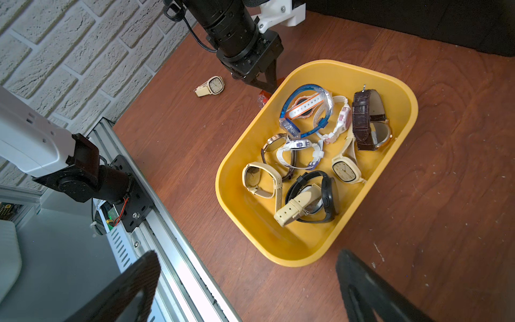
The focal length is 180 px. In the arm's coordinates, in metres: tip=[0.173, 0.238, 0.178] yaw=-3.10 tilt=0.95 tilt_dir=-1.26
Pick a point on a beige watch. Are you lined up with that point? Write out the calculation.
Beige watch: pixel (213, 86)
Spot straight below the gripper: (287, 256)
Gap right in the image ≈ -0.148 m
Gap up in the image ≈ 0.314 m
Image right, in the arm's axes = (cos(yaw), sin(yaw)) = (cos(-3.10), sin(-3.10)) = (-0.999, -0.042)
Image up, in the arm's axes = (-sin(yaw), cos(yaw)) = (0.042, -0.999)
Move = gap right * image right + gap up * image up = -0.148 * (-0.999, -0.042) + 0.314 * (0.042, -0.999) = (0.161, -0.307) m
New position = tip + move = (0.173, 0.238) + (0.161, -0.307) = (0.334, -0.069) m
Length of the move = sqrt(0.161^2 + (-0.307)^2) = 0.347 m
Lined up (within 0.02 m)? 0.347 >= 0.02, so no
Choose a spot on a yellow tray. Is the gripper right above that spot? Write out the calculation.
Yellow tray: pixel (294, 245)
Spot straight below the gripper: (287, 256)
Gap right in the image ≈ -0.001 m
Gap up in the image ≈ 0.010 m
Image right, in the arm's axes = (cos(yaw), sin(yaw)) = (cos(-3.10), sin(-3.10)) = (-0.999, -0.042)
Image up, in the arm's axes = (-sin(yaw), cos(yaw)) = (0.042, -0.999)
Move = gap right * image right + gap up * image up = -0.001 * (-0.999, -0.042) + 0.010 * (0.042, -0.999) = (0.001, -0.010) m
New position = tip + move = (0.173, 0.238) + (0.001, -0.010) = (0.174, 0.228) m
Length of the move = sqrt(0.001^2 + (-0.010)^2) = 0.010 m
Lined up (within 0.02 m)? 0.010 < 0.02, so yes
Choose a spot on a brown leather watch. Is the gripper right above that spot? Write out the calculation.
Brown leather watch: pixel (367, 104)
Spot straight below the gripper: (287, 256)
Gap right in the image ≈ 0.107 m
Gap up in the image ≈ 0.150 m
Image right, in the arm's axes = (cos(yaw), sin(yaw)) = (cos(-3.10), sin(-3.10)) = (-0.999, -0.042)
Image up, in the arm's axes = (-sin(yaw), cos(yaw)) = (0.042, -0.999)
Move = gap right * image right + gap up * image up = 0.107 * (-0.999, -0.042) + 0.150 * (0.042, -0.999) = (-0.101, -0.154) m
New position = tip + move = (0.173, 0.238) + (-0.101, -0.154) = (0.072, 0.084) m
Length of the move = sqrt((-0.101)^2 + (-0.154)^2) = 0.184 m
Lined up (within 0.02 m)? 0.184 >= 0.02, so no
